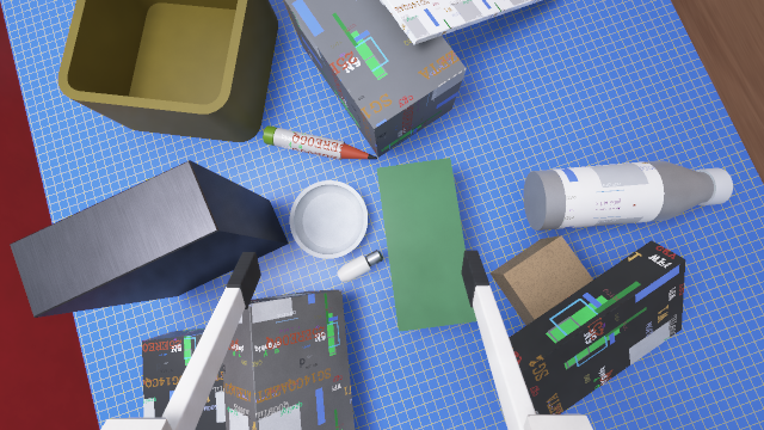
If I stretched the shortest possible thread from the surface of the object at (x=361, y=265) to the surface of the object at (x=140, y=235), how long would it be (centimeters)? 5.2
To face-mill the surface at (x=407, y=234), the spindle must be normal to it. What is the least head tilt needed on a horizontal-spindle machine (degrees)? 90
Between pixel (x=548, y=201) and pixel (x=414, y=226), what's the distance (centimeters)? 10.4
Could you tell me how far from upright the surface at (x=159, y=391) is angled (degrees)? 90
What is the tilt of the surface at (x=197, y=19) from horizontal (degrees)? 0
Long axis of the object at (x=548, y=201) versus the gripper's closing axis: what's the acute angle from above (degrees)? 4
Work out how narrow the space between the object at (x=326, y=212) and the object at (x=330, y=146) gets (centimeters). 2.1
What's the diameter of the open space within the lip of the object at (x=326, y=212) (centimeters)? 6.2
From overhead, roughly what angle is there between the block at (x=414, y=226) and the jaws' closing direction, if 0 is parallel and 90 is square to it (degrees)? 83
